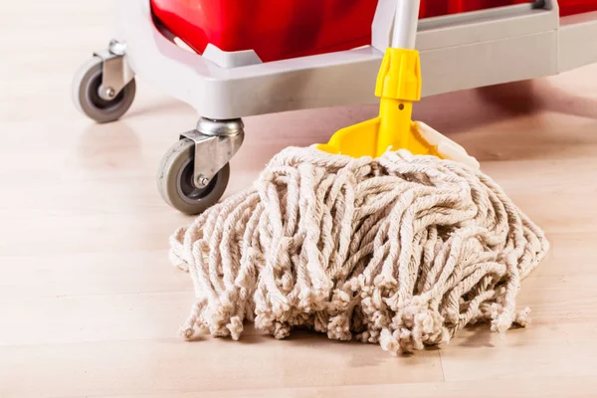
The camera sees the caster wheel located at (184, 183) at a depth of 1.39 meters.
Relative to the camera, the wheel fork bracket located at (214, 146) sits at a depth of 1.39 meters.
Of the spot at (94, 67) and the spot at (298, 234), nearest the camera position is the spot at (298, 234).
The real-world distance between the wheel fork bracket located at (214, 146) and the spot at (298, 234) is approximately 0.23 meters.
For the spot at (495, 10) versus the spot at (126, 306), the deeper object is the spot at (495, 10).
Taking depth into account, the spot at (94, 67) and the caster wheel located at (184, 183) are 0.28 meters apart.
